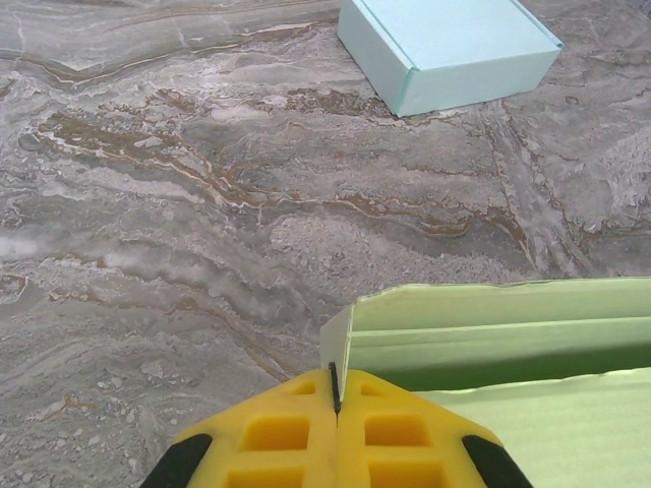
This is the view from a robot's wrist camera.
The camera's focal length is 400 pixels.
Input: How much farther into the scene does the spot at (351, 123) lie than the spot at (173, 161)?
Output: 4.5cm
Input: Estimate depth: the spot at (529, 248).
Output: 26.0cm
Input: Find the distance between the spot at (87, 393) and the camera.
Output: 17.4cm
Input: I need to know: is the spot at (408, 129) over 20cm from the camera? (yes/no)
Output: yes
